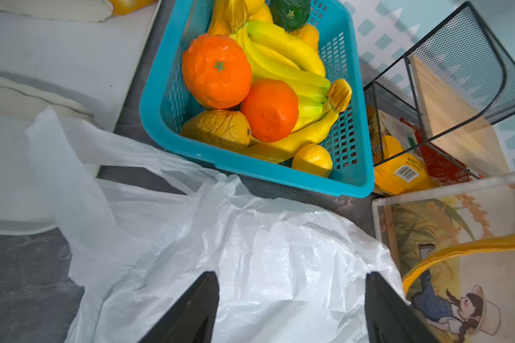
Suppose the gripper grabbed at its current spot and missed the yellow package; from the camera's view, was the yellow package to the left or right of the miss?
right
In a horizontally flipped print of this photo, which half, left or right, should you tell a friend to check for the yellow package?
left
